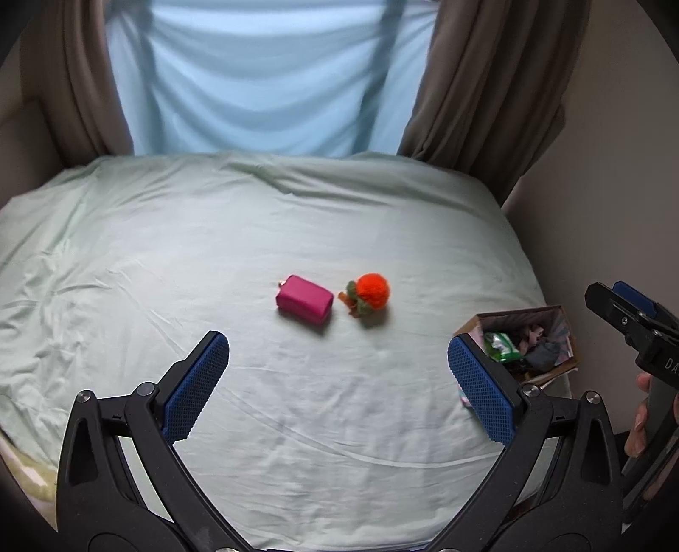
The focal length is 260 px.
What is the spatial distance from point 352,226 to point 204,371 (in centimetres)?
63.0

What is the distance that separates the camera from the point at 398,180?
775mm

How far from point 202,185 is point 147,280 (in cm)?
34.6

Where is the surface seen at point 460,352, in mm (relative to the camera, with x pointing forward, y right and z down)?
(98, 52, 36)

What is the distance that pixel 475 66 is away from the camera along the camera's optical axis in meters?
0.524

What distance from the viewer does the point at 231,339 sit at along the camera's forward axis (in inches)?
17.62

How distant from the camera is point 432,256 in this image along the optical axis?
676 mm

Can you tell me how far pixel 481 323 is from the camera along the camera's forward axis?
43.7 centimetres

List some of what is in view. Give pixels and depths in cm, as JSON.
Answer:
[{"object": "pink pouch", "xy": [304, 298], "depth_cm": 49.1}, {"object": "orange pompom", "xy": [370, 291], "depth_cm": 49.9}]

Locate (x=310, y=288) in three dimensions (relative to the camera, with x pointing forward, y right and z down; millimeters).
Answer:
(505, -53, 40)

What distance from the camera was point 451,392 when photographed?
0.448m

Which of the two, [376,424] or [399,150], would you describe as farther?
[399,150]

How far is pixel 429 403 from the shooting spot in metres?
0.432

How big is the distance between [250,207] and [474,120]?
0.806m

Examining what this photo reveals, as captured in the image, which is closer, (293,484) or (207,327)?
(293,484)

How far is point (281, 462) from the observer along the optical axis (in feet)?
1.076

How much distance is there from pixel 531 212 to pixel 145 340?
4.089 ft

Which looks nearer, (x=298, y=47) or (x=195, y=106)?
(x=298, y=47)
